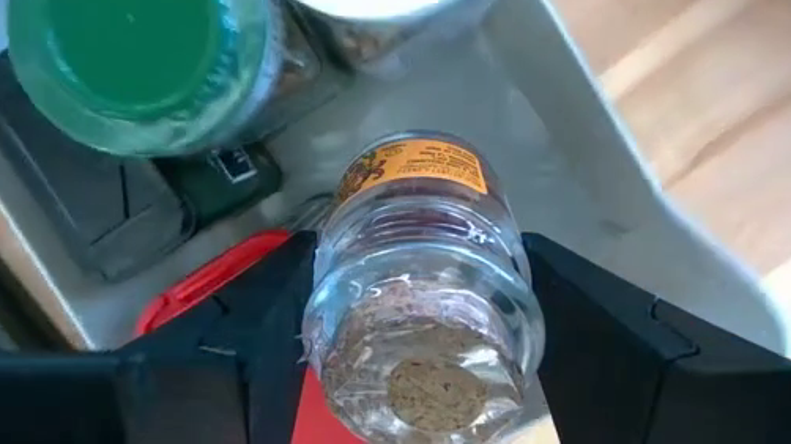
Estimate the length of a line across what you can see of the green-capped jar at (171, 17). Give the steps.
Physical size ≈ 4.6 cm
Edge pixels: (7, 17), (279, 17)
Size in the image = 279 - 7 = 272 px
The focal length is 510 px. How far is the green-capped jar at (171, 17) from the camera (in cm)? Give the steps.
Distance = focal length × physical size / size in the image = 510 × 4.6 / 272 = 8.6 cm
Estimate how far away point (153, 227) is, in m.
0.110
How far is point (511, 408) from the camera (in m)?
0.074
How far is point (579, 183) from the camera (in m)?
0.182
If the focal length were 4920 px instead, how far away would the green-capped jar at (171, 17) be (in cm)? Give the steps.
Distance = focal length × physical size / size in the image = 4920 × 4.6 / 272 = 83.2 cm
